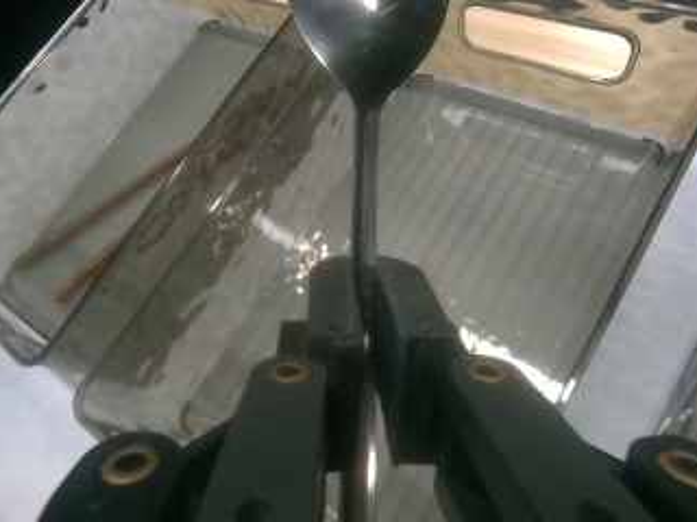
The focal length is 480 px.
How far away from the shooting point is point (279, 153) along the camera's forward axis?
0.255 metres

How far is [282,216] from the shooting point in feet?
0.893

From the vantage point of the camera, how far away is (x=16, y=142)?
11.32 inches

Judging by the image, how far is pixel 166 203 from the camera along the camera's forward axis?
8.48 inches

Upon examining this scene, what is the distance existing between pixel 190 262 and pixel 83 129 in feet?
0.600

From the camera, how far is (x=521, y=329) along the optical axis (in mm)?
230

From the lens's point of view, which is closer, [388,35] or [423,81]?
[388,35]

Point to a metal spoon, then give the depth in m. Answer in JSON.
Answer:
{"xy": [364, 42], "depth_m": 0.085}

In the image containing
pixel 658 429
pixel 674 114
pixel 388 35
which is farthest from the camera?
pixel 674 114

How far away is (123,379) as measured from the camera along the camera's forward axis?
20.3cm

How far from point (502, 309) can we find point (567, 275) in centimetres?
3.5

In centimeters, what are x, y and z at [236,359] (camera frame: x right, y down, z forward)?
(-6.1, 5.4, 25.5)

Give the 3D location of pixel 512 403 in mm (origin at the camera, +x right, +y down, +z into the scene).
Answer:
(21, 19, 63)

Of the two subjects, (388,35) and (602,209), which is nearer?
(388,35)

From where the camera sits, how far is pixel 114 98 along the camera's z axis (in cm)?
33.4

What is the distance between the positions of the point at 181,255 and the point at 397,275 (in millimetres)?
149

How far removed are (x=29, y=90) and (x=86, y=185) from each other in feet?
0.239

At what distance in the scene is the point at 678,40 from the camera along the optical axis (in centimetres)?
20.0
